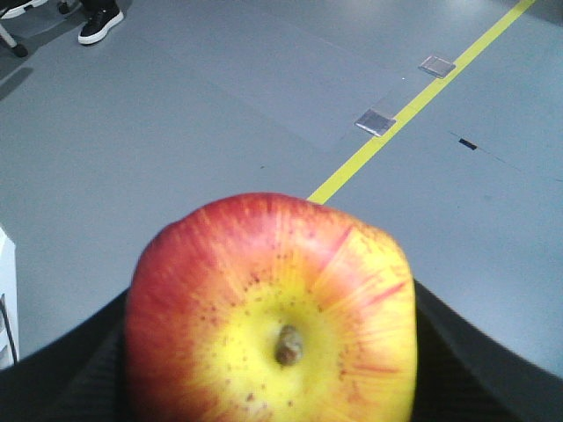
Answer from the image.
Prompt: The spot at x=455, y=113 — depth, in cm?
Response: 171.4

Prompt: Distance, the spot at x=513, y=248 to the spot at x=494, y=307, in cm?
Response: 22.0

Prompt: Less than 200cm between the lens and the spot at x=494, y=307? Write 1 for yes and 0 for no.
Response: 1

